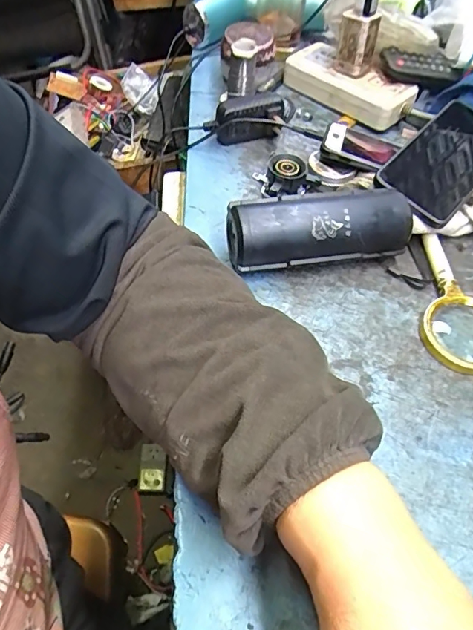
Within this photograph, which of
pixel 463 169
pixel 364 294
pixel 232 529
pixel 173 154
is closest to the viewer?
pixel 232 529

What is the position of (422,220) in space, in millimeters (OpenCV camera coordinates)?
(166, -84, 421)

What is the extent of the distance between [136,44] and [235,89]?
1394 millimetres

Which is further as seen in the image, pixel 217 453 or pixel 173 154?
pixel 173 154

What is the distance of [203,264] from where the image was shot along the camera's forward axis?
0.294 m

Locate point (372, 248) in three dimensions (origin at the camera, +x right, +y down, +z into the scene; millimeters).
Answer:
(116, -57, 401)

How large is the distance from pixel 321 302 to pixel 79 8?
1632 mm

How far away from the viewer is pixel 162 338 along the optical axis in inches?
10.42

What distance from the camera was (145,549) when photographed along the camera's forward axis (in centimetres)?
99.7

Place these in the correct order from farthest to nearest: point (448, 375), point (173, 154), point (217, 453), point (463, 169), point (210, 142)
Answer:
1. point (463, 169)
2. point (173, 154)
3. point (210, 142)
4. point (448, 375)
5. point (217, 453)

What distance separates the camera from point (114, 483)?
1083 mm

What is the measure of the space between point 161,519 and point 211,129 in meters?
0.859

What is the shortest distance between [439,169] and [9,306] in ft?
3.944

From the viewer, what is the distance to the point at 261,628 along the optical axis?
0.247 m

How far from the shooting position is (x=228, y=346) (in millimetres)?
254

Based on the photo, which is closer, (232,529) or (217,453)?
(232,529)

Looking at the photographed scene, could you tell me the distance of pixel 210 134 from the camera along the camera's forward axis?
19.90 inches

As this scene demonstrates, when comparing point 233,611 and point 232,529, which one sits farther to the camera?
point 233,611

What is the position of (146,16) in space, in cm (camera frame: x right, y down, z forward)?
(-30.5, -100.9, 163.0)

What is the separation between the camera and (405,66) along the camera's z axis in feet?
1.686

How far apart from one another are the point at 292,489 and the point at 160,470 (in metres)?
0.948

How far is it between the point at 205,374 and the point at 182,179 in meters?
0.322

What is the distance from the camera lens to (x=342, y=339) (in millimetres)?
371
